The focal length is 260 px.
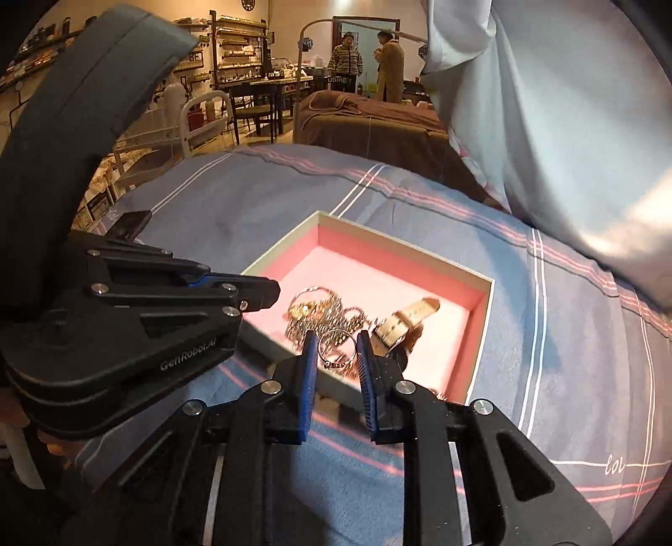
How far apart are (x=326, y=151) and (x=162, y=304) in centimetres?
51.8

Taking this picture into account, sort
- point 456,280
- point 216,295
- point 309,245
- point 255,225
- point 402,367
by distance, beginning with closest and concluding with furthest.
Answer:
1. point 216,295
2. point 402,367
3. point 456,280
4. point 309,245
5. point 255,225

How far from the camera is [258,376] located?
0.195 m

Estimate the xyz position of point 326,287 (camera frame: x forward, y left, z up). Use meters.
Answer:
(0.264, 0.010, -0.016)

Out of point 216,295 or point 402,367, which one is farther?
point 402,367

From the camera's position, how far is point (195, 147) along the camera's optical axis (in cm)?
79.5

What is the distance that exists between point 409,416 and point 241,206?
36.9cm

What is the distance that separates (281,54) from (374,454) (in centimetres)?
522.8

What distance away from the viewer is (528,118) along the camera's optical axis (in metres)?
0.293

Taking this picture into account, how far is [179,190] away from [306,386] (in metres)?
0.478

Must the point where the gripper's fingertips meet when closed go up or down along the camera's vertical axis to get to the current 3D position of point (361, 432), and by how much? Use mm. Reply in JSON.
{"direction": "down", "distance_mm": 84}

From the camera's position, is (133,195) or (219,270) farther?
(133,195)

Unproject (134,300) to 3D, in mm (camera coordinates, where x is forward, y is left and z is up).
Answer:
(66, 67, -10)

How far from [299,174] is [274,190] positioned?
0.209 feet

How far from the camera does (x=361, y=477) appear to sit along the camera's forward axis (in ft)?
0.460

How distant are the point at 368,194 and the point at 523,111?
1.083 ft

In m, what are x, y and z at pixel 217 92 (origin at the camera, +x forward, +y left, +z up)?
(0.739, 0.456, 0.688)

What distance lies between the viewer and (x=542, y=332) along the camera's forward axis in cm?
22.6

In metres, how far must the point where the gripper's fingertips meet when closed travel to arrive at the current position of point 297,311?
0.117

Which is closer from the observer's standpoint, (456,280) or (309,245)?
(456,280)

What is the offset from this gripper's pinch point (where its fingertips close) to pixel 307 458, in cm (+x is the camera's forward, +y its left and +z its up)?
(2.1, 2.2, -9.9)

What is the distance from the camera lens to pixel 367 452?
0.154 meters

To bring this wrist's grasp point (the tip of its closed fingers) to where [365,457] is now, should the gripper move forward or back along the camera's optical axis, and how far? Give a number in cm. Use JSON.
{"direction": "forward", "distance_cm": 2.2}

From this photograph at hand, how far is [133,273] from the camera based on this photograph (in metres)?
0.100

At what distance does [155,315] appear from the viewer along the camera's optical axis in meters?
0.068

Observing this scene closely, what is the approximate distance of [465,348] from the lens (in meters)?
0.206

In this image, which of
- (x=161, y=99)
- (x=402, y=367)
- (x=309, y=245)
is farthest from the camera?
(x=161, y=99)
